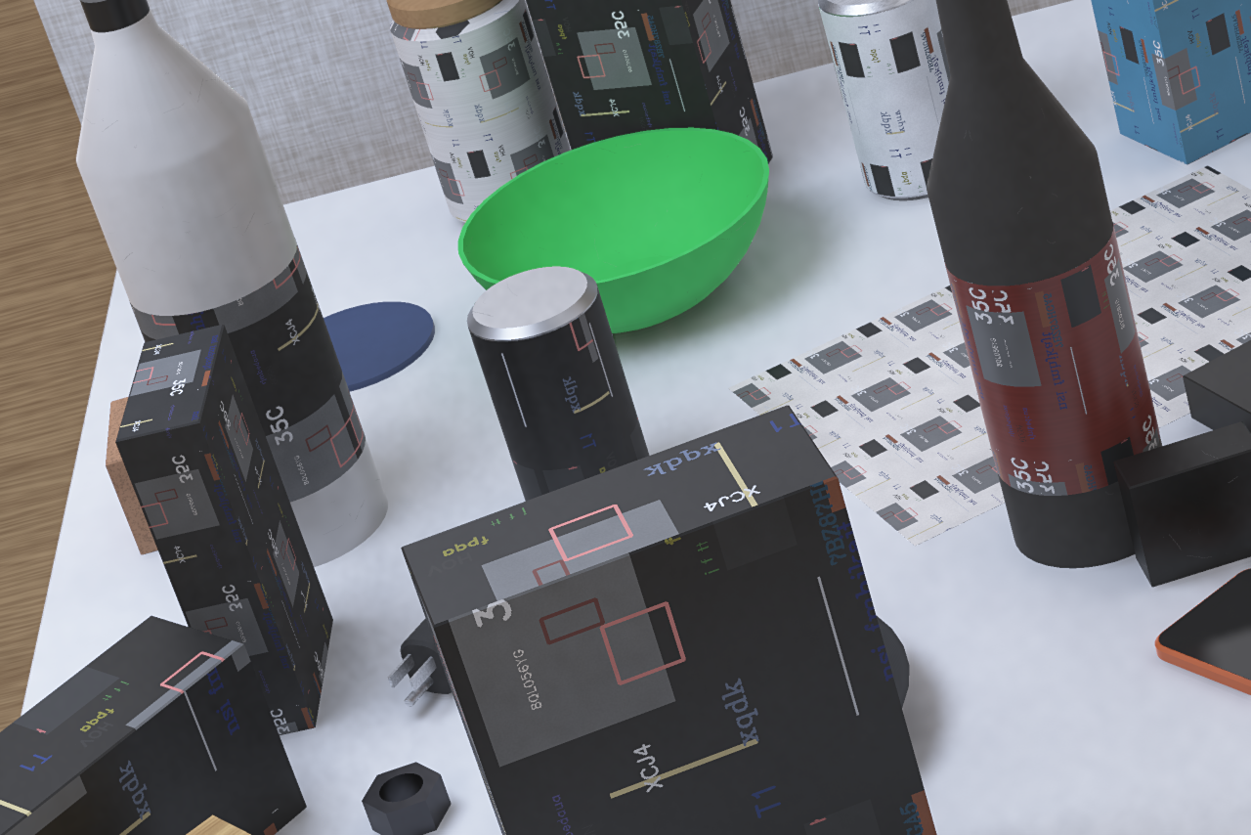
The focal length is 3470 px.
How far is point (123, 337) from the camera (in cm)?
205.7
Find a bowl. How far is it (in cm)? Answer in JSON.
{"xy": [627, 219], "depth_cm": 197.2}
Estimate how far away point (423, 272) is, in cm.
202.5
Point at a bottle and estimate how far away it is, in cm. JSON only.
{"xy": [221, 258], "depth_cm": 168.1}
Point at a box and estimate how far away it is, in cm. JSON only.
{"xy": [226, 517], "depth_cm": 157.7}
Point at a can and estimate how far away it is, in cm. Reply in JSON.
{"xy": [555, 378], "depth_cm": 167.0}
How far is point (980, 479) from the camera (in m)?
1.667
